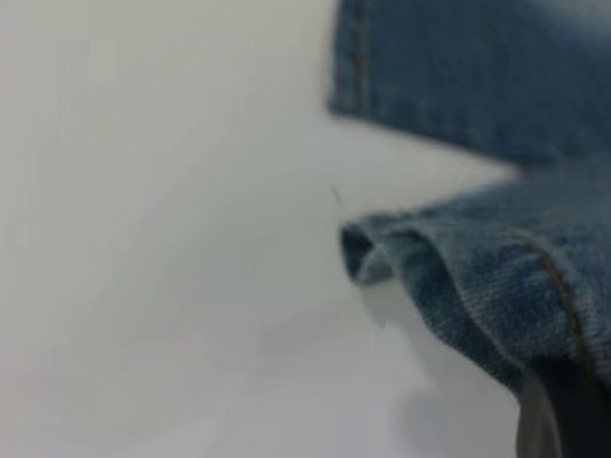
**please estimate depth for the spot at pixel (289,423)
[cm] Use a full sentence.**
The distance from the camera to the spot at pixel (289,423) is 30.3 cm.

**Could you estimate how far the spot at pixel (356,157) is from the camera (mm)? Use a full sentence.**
The spot at pixel (356,157) has a depth from the camera of 325 mm.

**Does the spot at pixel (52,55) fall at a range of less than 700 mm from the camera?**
Yes

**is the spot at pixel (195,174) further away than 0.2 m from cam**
Yes

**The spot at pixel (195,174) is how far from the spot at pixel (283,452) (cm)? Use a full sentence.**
The real-world distance between the spot at pixel (283,452) and the spot at pixel (195,174) is approximately 14.2 cm.

